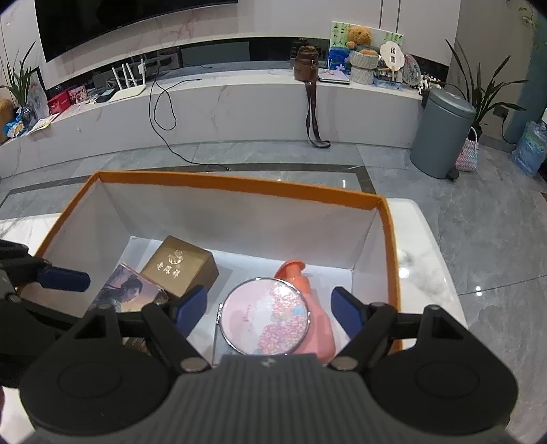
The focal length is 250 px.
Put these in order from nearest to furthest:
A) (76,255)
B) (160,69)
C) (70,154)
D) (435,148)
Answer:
(76,255), (435,148), (160,69), (70,154)

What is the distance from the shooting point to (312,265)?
28.4 centimetres

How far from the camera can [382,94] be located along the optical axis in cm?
99.4

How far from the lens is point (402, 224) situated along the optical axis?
1.082 ft

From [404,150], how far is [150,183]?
1.340 m

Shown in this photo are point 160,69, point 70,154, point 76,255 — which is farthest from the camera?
point 70,154

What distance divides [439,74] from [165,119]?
1.557 meters

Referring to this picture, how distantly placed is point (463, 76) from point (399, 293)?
5.505 ft

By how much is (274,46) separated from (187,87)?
53.4cm

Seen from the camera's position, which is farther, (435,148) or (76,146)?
(76,146)

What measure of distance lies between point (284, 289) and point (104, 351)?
163 millimetres

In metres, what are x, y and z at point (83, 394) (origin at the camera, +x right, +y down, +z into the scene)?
(-0.042, 0.037, 0.037)

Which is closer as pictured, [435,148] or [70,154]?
[435,148]

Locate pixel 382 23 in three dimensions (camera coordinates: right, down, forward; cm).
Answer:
(56.9, -105.6, 89.0)

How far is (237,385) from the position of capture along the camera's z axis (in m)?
0.048

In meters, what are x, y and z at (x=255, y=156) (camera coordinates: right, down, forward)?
(-0.070, -0.335, 1.132)

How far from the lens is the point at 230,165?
109.4 cm

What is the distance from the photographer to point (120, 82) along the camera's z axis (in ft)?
3.494

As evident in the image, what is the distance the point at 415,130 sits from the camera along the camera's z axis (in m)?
1.110

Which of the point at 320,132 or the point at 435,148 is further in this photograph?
the point at 320,132

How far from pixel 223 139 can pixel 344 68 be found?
0.740 meters

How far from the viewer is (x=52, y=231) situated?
178 mm

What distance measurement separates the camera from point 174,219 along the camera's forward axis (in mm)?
265
